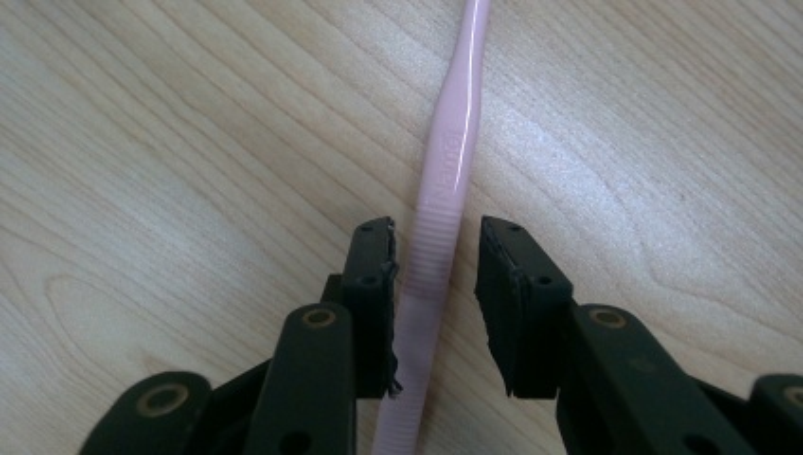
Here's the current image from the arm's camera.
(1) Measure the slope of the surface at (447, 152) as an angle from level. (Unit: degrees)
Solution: ~7°
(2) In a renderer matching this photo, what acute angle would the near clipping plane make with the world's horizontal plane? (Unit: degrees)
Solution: ~7°
